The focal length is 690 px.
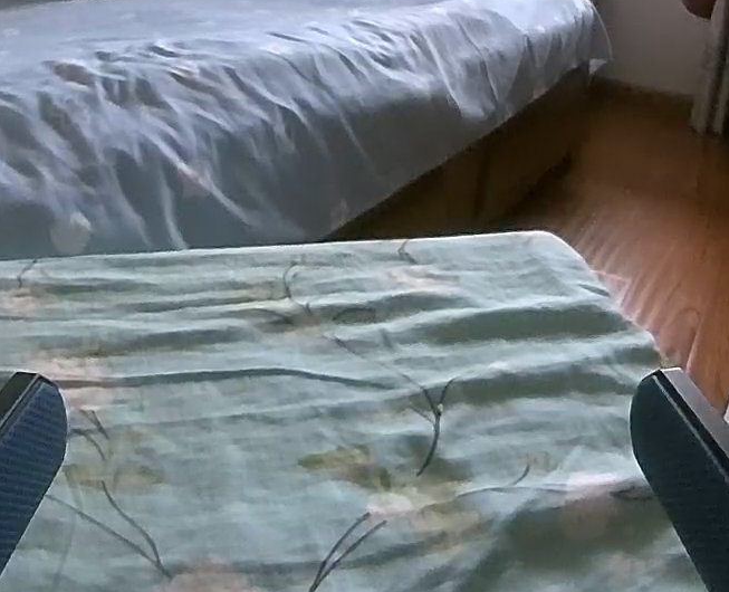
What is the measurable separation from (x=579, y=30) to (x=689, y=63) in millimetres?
1007

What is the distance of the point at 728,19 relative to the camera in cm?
184.8

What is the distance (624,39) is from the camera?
241.2cm

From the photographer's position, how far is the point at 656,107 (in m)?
2.434

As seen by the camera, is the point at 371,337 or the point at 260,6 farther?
the point at 260,6

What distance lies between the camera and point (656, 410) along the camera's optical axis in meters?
0.100

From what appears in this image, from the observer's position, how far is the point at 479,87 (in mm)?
1136

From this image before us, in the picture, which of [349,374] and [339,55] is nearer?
[349,374]

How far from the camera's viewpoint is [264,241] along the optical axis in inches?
29.06

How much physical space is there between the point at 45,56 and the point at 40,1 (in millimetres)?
1027

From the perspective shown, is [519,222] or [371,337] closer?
[371,337]

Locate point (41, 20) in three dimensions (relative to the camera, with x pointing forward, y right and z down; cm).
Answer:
(121.3, -66.3, -54.0)

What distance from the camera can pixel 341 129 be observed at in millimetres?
813

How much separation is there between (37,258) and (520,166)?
1.193 meters

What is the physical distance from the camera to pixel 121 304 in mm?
420

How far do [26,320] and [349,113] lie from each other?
527mm

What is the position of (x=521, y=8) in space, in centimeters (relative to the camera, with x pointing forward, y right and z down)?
(138.8, 35.1, -61.9)

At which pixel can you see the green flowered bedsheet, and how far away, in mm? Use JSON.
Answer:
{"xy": [295, 420], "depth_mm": 339}
